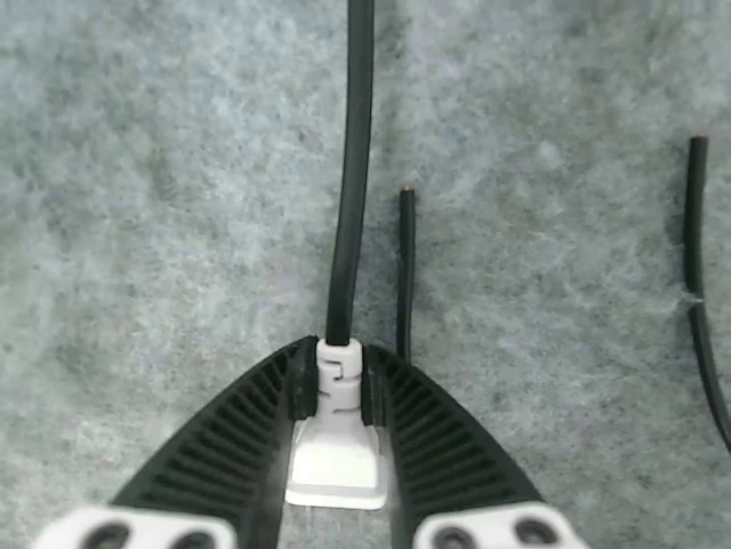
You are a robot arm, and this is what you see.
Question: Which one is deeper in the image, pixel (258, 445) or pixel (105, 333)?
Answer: pixel (105, 333)

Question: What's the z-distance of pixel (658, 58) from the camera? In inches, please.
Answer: 4.8

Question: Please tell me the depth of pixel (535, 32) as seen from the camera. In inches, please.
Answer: 4.7

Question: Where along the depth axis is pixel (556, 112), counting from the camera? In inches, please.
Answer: 4.9

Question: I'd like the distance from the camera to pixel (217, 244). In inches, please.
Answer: 5.0

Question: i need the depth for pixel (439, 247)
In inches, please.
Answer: 5.1

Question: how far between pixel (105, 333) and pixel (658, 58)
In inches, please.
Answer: 5.9

